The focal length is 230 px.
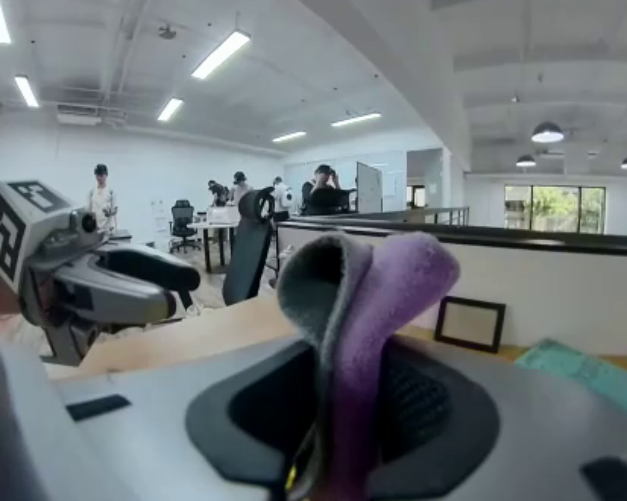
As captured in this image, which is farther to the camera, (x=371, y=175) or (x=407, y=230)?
(x=371, y=175)

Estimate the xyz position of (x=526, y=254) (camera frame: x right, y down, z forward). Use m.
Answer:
(0.437, 0.022, 0.358)

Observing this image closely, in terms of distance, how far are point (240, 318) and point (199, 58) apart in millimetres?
4025

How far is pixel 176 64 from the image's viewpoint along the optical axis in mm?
2723

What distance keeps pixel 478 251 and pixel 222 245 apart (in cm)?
384.5

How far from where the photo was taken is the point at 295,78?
3.35 metres

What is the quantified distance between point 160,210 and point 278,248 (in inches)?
195.36

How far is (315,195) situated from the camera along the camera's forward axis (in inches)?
53.45

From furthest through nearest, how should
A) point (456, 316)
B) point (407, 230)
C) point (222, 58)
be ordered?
point (222, 58) > point (407, 230) > point (456, 316)

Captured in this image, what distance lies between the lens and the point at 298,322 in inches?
3.62

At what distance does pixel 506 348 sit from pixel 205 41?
4152mm

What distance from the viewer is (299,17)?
2.00 metres

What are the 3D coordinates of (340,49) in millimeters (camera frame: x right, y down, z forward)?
(321, -2953, 2588)

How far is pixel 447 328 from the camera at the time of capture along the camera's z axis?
0.47m

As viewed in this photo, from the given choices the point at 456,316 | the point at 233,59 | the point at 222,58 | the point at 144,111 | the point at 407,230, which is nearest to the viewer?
the point at 456,316

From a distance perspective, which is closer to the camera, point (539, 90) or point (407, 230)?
point (407, 230)

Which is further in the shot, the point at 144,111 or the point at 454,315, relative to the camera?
the point at 144,111

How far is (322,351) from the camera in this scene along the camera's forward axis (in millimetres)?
83

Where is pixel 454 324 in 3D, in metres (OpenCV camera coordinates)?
(0.318, 0.179, 0.462)

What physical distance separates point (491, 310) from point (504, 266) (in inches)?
4.06

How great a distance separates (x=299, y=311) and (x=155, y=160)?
5.85 m

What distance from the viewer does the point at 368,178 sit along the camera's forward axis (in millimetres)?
3477

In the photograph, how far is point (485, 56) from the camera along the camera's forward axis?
2.07m
